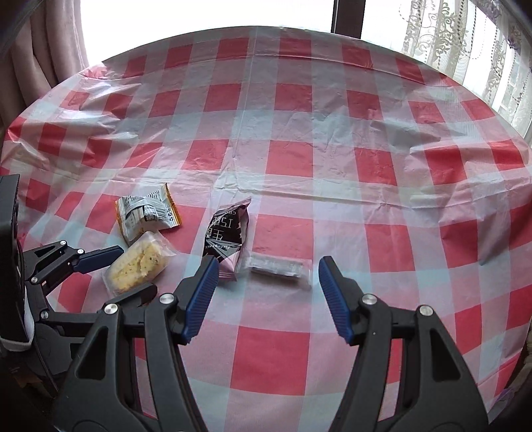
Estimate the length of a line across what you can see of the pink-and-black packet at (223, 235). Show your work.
Physical span ≈ 3.5 cm
Edge pixels: (206, 230), (245, 241)
Span in pixels = sqrt((245 - 206)^2 + (241 - 230)^2) = 41 px
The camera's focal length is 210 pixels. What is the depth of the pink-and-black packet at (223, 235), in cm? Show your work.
Distance from the camera = focal length * physical span / span in pixels = 210 * 3.5 / 41 = 17.9 cm
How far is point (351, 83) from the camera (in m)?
0.272
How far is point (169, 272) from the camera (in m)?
0.165
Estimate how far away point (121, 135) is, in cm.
28.1
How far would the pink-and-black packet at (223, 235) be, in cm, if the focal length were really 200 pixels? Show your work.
Distance from the camera = focal length * physical span / span in pixels = 200 * 3.5 / 41 = 17.1 cm
